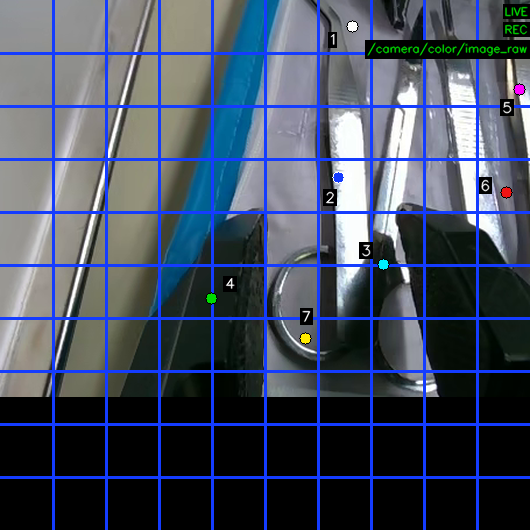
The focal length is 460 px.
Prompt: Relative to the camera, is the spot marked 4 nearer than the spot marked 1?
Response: yes

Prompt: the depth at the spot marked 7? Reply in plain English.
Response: The spot marked 7 sits 101 mm from the camera.

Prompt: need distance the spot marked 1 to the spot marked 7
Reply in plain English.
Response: Going straight from the spot marked 1 to the spot marked 7 covers 97 mm.

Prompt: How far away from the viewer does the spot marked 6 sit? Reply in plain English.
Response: Looking through the camera, the spot marked 6 is about 120 mm away.

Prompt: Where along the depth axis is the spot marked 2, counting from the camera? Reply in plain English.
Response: The spot marked 2 is at a depth of 115 mm.

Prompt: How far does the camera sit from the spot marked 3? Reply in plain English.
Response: The range from the camera to the spot marked 3 is 103 mm.

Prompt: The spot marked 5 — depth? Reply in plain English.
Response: Relative to the camera, the spot marked 5 sits at a depth of 133 mm.

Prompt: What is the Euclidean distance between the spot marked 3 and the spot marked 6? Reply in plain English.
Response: The distance of the spot marked 3 from the spot marked 6 is about 45 mm.

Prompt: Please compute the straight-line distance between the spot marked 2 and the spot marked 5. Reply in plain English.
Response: Measured in 3D, the distance from the spot marked 2 to the spot marked 5 is 67 mm.

